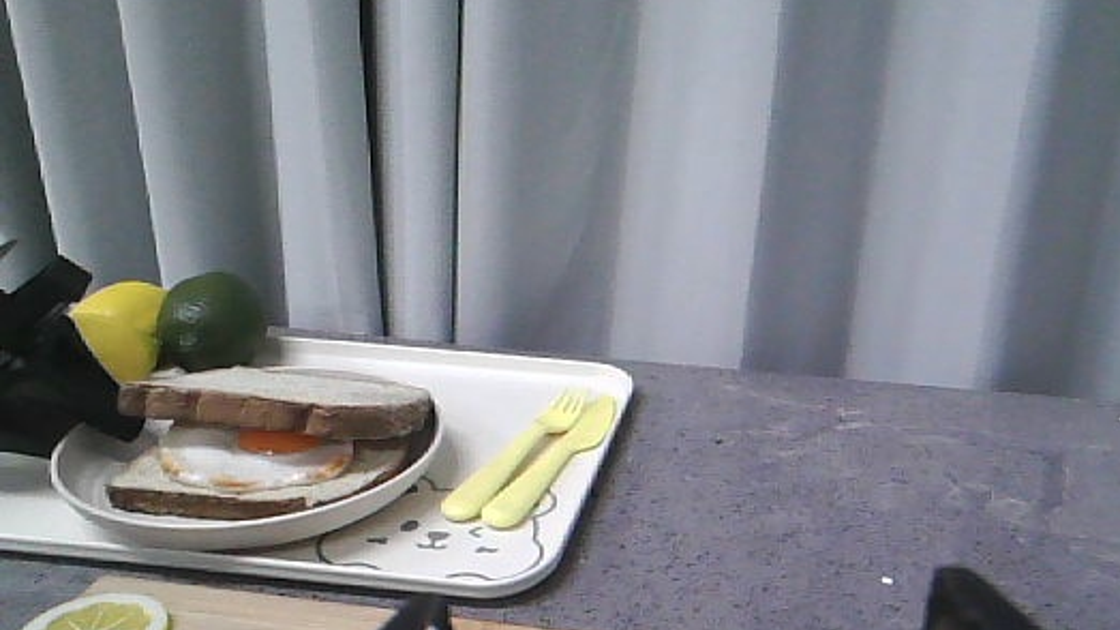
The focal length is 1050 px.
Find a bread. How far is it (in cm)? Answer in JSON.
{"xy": [326, 406], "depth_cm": 54.6}
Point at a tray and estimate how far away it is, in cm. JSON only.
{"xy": [407, 547], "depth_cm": 53.5}
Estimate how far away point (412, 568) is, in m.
0.517
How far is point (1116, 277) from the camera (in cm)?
73.7
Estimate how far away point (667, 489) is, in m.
0.601
